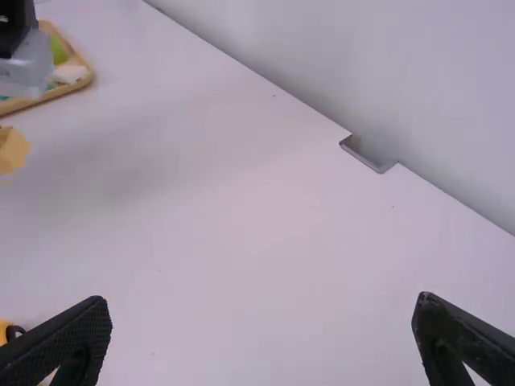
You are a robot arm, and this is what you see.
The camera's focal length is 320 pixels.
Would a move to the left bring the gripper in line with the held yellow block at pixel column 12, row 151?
Yes
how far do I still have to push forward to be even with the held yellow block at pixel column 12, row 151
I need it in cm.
15.8 centimeters
